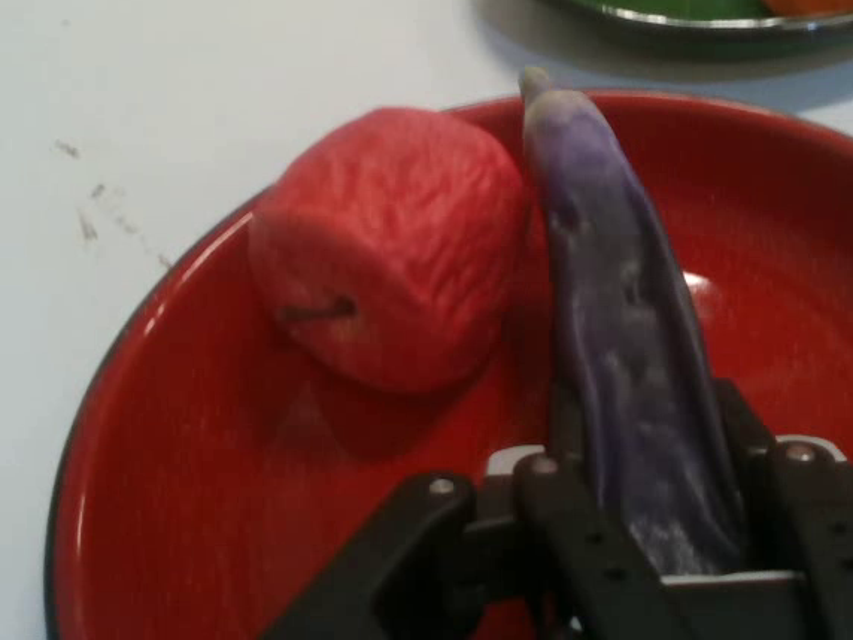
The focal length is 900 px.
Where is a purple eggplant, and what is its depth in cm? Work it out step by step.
Location: (628, 328)
Endpoints: (556, 338), (691, 305)
Size in pixels = sqrt((691 - 556)^2 + (338 - 305)^2) = 139 px
Real size: about 2.8 cm
Depth = focal length * real size / size in pixels = 900 * 2.8 / 139 = 18.1 cm
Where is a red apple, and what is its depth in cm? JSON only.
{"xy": [389, 243], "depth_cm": 21.4}
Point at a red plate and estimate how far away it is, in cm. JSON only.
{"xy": [163, 507], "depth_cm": 22.1}
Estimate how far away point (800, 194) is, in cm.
27.2
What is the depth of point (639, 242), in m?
0.194
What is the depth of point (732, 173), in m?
0.283
